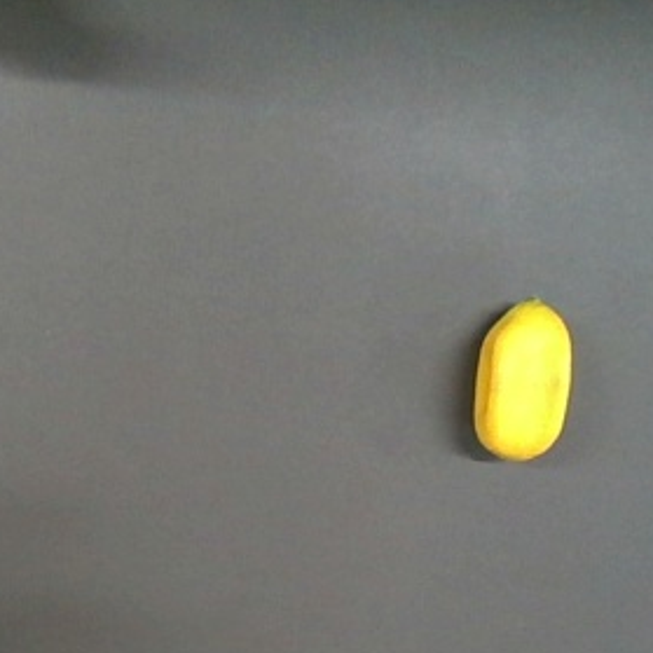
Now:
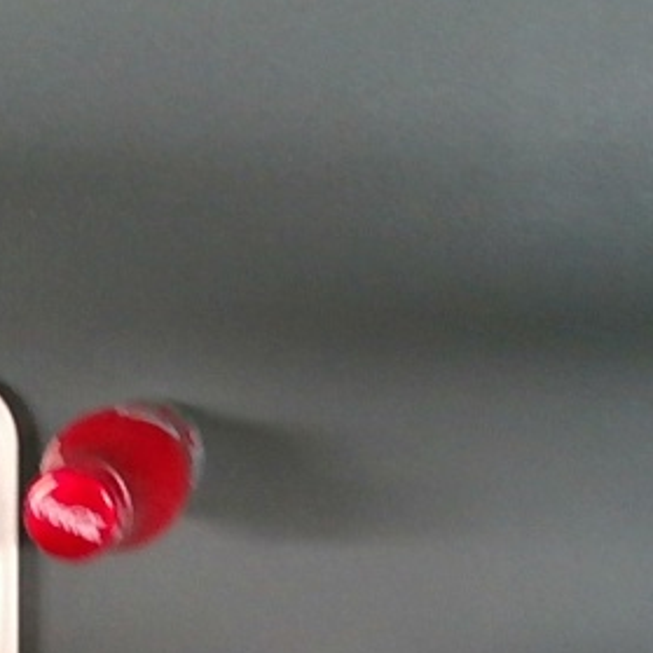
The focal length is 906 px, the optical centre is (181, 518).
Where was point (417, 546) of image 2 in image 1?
[153, 94]
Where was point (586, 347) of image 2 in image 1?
out of view
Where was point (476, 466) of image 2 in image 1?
[209, 25]
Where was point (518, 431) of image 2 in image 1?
out of view
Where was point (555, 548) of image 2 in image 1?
[270, 110]
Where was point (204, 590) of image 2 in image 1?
out of view
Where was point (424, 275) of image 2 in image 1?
out of view
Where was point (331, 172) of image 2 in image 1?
out of view
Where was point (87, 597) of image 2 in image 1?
out of view
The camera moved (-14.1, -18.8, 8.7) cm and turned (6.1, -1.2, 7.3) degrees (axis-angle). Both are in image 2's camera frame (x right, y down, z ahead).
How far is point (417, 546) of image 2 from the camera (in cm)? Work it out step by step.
In image 1: (153, 94)
Lens distortion: small
With the camera's turn undone = (153, 94) rotated by (-6.1, 1.2, -7.3) degrees = (127, 212)
Parallax in y = 212 − 546 = -334 px
Pixels from centre = 212 − 518 = -306 px
Depth = (focal length × move down − pixels from centre × move ahead) ÷ parallax = (906 × (-18.8) − (-306) × 8.7) ÷ (-334) = (-17032.8 − (-2662.2)) ÷ (-334) = -14370.6 ÷ (-334) = 43.0 cm
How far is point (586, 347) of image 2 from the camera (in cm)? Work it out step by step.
In image 1: out of view, so can't triangulate
Depth by eye ≈ 40.5 cm
